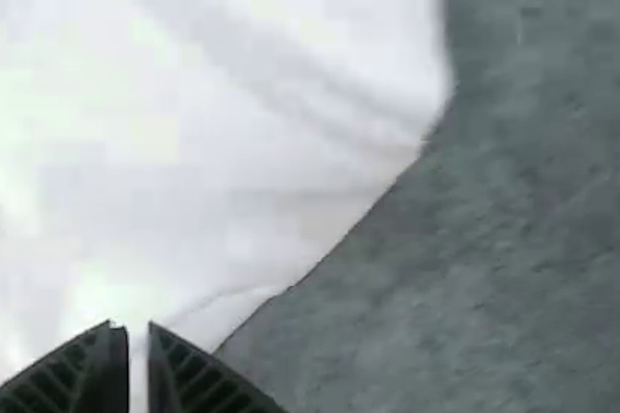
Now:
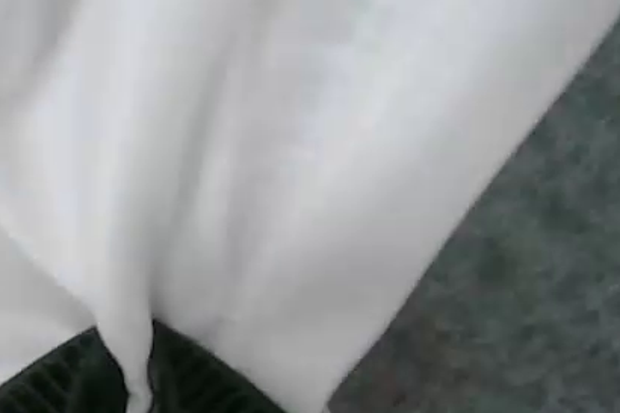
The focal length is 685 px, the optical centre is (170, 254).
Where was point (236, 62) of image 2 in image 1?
out of view
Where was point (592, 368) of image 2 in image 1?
out of view
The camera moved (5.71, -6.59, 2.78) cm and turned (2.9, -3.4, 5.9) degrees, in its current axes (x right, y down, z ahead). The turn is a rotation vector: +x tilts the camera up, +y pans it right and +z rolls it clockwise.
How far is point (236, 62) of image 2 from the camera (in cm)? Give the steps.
Same point in image 1: out of view, so can't triangulate
Estimated depth ≈ 10.1 cm
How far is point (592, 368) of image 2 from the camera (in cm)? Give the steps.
Same point in image 1: out of view, so can't triangulate
Estimated depth ≈ 11.9 cm
